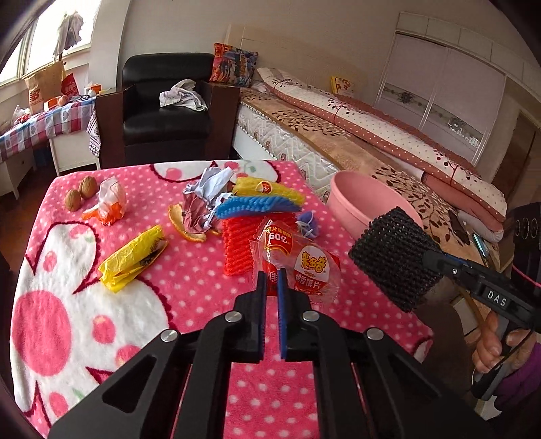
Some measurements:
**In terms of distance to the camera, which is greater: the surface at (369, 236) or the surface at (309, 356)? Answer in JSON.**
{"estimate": "surface at (369, 236)"}

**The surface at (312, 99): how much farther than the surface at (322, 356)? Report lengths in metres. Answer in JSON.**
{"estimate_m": 0.944}

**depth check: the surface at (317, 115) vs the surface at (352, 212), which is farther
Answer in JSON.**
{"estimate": "surface at (317, 115)"}

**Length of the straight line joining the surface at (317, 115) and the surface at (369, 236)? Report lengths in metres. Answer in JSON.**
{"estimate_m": 0.998}

